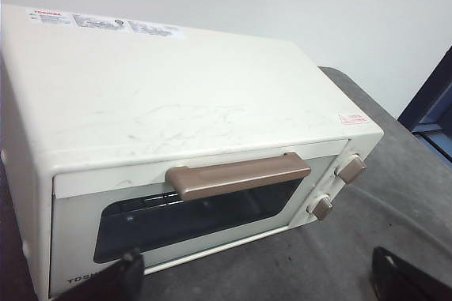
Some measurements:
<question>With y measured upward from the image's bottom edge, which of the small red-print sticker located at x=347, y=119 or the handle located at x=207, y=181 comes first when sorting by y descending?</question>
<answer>The small red-print sticker</answer>
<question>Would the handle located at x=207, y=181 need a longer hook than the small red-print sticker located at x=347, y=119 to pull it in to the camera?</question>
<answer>No</answer>
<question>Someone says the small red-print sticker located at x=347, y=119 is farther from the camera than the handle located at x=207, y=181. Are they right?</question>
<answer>Yes</answer>
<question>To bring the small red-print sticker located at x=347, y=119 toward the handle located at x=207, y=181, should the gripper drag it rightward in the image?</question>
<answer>No</answer>
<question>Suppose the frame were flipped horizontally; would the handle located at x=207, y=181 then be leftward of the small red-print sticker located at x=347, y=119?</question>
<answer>No</answer>
